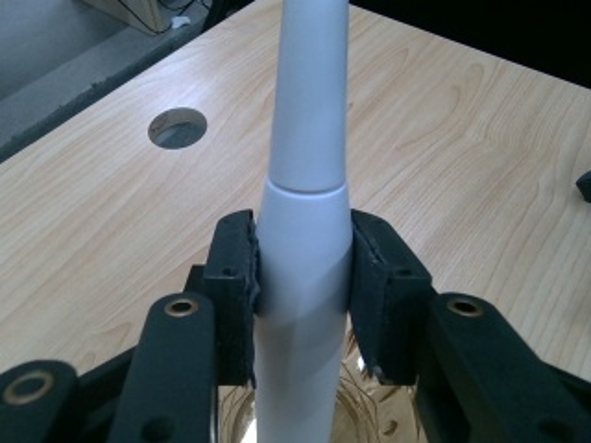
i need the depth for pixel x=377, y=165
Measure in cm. Approximately 30.8 centimetres.
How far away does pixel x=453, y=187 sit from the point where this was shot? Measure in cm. Approximately 29.8 centimetres.
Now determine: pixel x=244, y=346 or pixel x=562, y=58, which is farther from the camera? Pixel x=562, y=58.
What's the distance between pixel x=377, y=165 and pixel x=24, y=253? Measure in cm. Approximately 25.9 centimetres.
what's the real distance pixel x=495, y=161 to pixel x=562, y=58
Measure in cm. Approximately 75.0 centimetres.
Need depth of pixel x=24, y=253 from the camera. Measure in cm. Approximately 25.7 centimetres.
